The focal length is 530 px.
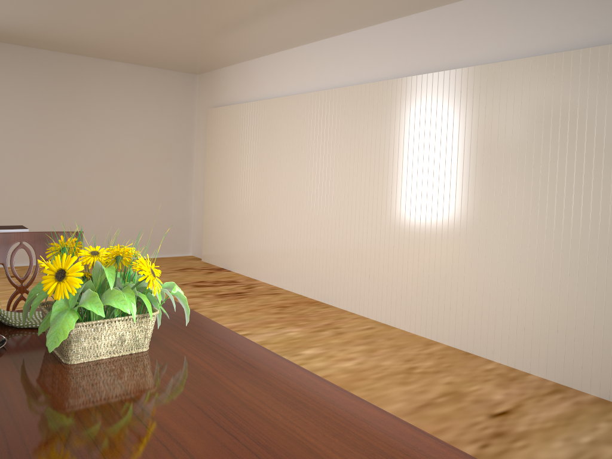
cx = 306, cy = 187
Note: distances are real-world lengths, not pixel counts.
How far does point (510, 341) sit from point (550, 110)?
4.80ft

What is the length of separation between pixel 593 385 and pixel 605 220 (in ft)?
3.02

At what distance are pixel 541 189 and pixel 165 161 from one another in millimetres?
4970

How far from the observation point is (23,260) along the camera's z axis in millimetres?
5966

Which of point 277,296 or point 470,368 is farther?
point 277,296

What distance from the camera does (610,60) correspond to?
115 inches

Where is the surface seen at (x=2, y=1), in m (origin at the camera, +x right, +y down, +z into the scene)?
(-2.45, -1.50, 4.27)

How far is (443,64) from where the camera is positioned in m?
3.89

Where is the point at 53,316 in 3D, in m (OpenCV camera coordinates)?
(-0.48, 0.25, 1.01)

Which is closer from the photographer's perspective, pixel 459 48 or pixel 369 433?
pixel 369 433

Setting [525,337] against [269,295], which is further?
[269,295]

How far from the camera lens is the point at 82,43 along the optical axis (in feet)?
18.5

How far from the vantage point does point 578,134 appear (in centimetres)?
304

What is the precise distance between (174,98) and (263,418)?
21.4ft

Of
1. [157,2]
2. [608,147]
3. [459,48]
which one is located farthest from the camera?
[157,2]

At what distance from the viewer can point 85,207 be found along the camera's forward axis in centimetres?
634

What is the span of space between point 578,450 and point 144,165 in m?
5.69

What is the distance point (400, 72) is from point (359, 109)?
482 mm

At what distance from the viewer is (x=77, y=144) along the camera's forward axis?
6.26m

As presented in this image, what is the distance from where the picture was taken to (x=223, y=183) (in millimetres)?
6368

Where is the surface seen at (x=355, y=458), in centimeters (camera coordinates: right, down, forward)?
(7, 37, 73)

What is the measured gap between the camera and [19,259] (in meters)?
5.94

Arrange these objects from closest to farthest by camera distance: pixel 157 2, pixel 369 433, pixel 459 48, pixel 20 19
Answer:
pixel 369 433 < pixel 459 48 < pixel 157 2 < pixel 20 19
